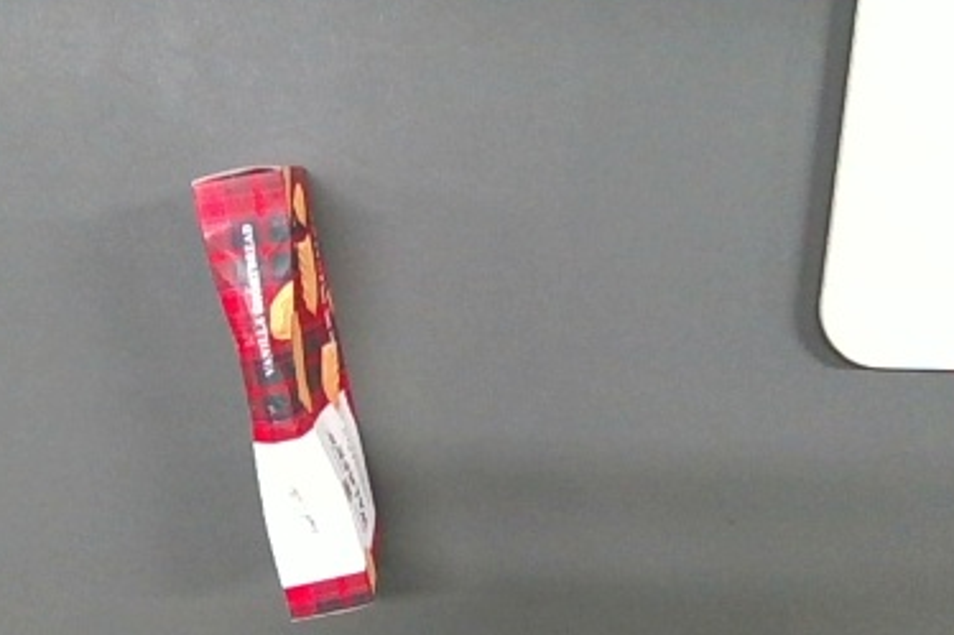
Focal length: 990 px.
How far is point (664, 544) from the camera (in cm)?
57.5
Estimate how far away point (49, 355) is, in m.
0.558
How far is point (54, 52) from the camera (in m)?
0.521
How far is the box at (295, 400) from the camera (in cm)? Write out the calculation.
True span ~ 21.1 cm
Edges: (244, 170), (342, 608)
Span in pixels = sqrt((342 - 244)**2 + (608 - 170)**2) = 449 px
Distance from the camera = focal length * true span / span in pixels = 990 * 21.1 / 449 = 46.5 cm
